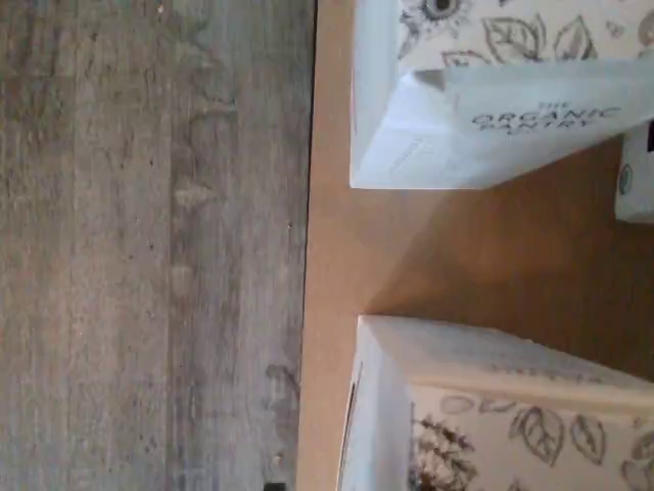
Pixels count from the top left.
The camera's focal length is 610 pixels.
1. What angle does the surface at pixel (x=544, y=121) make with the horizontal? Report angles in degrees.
84
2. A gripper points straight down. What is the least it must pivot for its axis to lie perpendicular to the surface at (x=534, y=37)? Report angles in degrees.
7
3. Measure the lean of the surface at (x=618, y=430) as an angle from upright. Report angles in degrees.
88
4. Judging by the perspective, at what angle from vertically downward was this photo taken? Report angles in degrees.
2
